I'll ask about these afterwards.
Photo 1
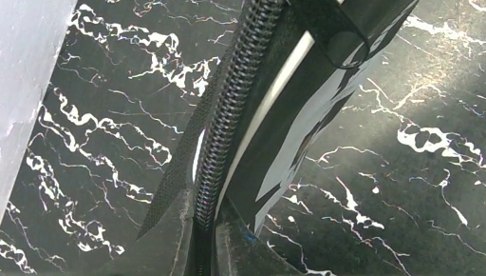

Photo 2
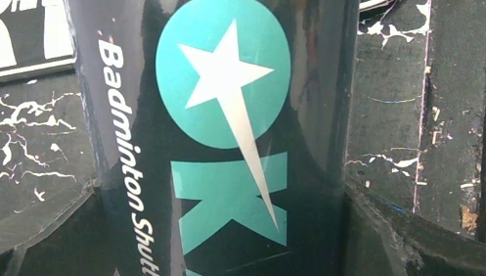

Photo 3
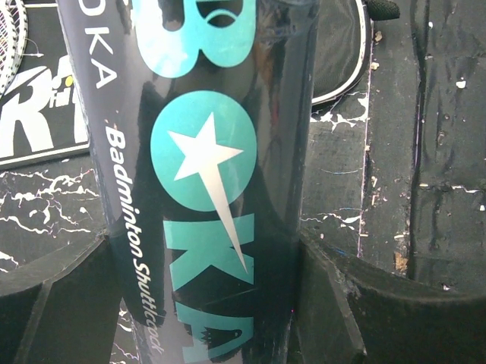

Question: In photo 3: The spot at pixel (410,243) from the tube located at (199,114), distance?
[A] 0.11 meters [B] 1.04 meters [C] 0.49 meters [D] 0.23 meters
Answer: D

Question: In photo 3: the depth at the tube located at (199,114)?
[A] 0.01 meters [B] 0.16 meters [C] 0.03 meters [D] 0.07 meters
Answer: D

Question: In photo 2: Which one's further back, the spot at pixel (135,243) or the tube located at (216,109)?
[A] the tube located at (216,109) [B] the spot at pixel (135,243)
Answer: B

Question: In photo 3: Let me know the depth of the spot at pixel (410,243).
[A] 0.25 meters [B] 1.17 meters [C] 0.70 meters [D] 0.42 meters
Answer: A

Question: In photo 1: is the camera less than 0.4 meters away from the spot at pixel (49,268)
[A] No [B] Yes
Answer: A

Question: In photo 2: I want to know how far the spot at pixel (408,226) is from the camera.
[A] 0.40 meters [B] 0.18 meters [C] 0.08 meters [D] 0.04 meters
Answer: C

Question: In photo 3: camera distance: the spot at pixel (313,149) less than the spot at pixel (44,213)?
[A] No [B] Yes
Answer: B

